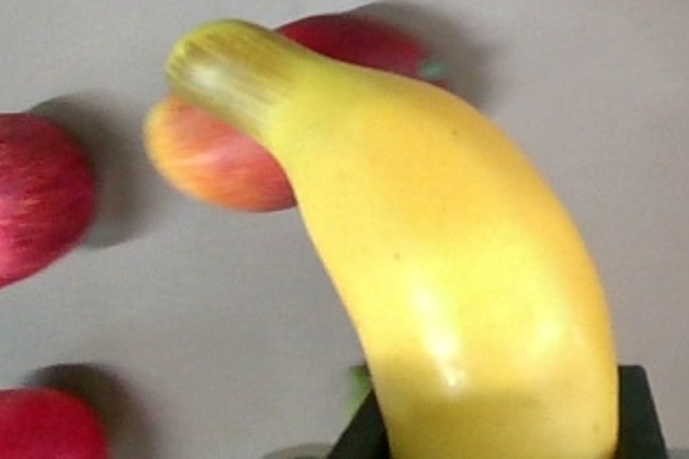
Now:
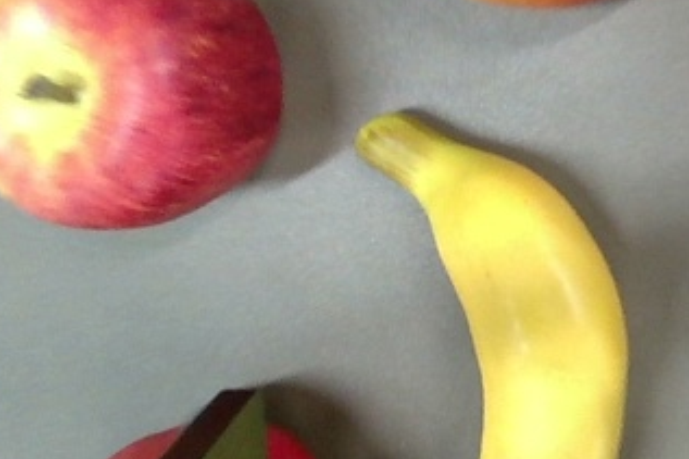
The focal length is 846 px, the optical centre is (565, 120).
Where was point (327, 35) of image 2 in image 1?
[129, 168]
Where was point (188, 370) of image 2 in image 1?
[28, 347]
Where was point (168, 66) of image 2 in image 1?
[3, 219]
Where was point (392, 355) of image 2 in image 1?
[154, 363]
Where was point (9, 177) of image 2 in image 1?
out of view
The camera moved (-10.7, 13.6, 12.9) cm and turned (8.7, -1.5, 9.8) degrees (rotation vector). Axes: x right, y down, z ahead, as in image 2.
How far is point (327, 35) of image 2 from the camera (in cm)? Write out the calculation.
In image 1: (129, 168)
Lens distortion: small
With the camera's turn undone = (129, 168) rotated by (-8.7, 1.5, -9.8) degrees = (171, 370)
Shift in y = 370 - 35 = 335 px
Pixels from centre = 370 - 120 = 250 px
Depth = (focal length * move down - pixels from centre * move ahead) / shift = (846 * 13.6 - 250 * 12.9) / 335 = (11505.6 - 3225) / 335 = 8280.6 / 335 = 24.7 cm
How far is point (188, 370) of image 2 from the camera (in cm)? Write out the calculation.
In image 1: (28, 347)
Lens distortion: too large to triangulate
Depth ~ 26.3 cm
